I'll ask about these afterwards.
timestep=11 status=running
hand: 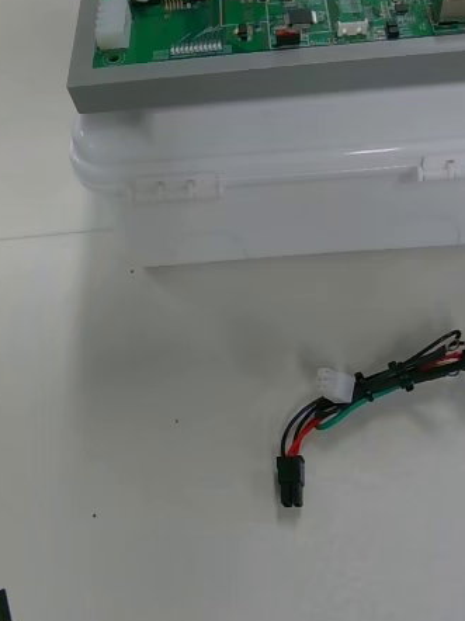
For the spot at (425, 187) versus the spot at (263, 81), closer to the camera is the spot at (263, 81).
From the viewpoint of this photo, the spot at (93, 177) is 28.9 cm away.
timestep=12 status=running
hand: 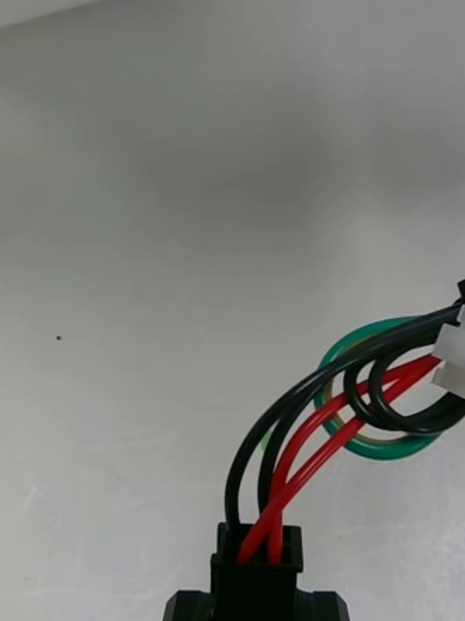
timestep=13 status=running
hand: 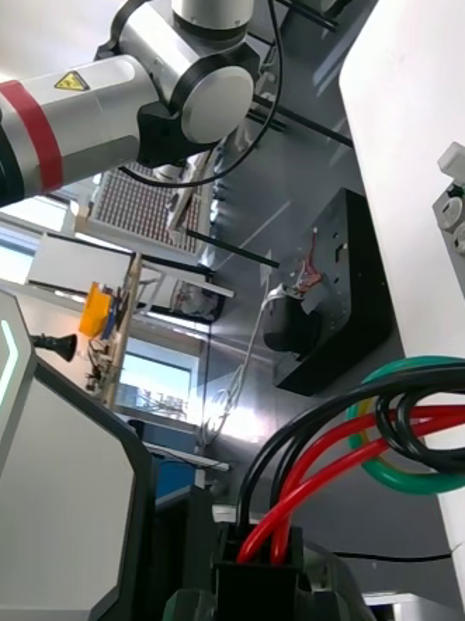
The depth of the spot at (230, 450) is 292.1 cm.
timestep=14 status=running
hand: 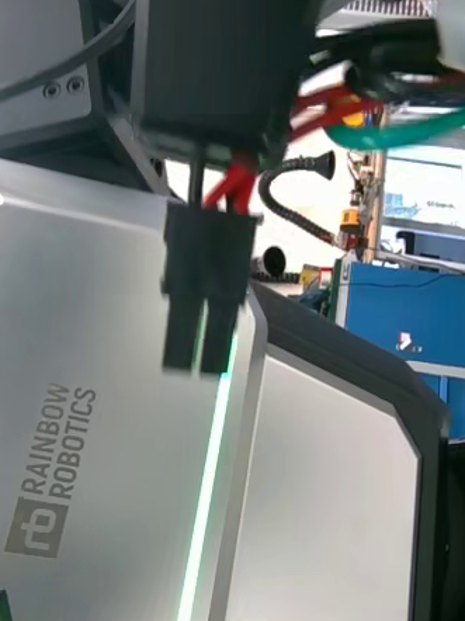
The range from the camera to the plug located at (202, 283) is 8.2 cm.
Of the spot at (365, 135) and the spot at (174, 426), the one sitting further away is the spot at (174, 426).
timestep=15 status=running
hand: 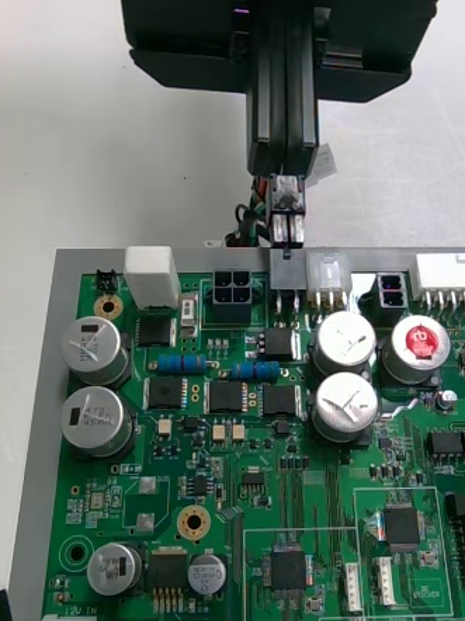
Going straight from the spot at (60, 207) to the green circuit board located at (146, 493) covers 28.3 cm.
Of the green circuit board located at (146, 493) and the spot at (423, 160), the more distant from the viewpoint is the spot at (423, 160).
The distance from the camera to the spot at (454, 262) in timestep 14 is 298.4 cm.
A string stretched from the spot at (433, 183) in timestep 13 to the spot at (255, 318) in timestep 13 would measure 258.3 cm.
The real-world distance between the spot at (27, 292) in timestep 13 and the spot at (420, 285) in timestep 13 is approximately 406.4 cm.
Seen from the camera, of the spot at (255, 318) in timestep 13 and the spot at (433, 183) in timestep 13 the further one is the spot at (255, 318) in timestep 13.
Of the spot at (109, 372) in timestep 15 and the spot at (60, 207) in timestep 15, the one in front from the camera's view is the spot at (109, 372) in timestep 15.
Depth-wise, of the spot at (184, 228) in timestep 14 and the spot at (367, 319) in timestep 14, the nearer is the spot at (184, 228) in timestep 14.
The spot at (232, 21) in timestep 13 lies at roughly 47.3 cm from the camera.
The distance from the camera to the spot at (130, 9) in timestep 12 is 19.0 cm.
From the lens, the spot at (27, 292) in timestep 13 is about 425.3 cm away.
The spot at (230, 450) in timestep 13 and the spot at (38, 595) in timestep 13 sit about 271.6 cm from each other.
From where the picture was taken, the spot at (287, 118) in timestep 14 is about 7.6 cm away.
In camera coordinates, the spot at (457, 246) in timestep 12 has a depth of 17.6 cm.
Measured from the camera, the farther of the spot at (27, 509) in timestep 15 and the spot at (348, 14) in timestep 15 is the spot at (348, 14) in timestep 15.
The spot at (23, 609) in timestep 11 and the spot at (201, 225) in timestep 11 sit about 22.7 cm from each other.
